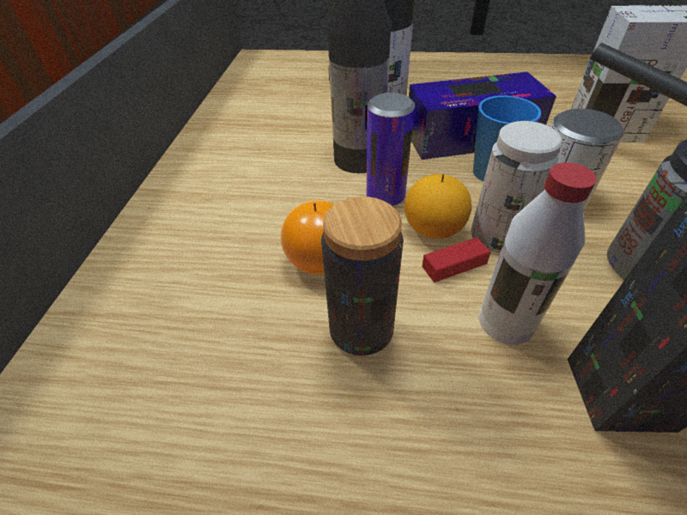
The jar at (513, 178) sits 16 inches from the camera.
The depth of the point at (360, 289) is 12 inches.
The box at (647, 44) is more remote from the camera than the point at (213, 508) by 9 inches.
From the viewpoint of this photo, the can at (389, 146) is 19 inches away.
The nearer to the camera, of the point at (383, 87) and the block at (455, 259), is the block at (455, 259).
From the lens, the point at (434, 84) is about 24 inches away.
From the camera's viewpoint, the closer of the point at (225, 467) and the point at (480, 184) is the point at (225, 467).
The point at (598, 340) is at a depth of 13 inches.
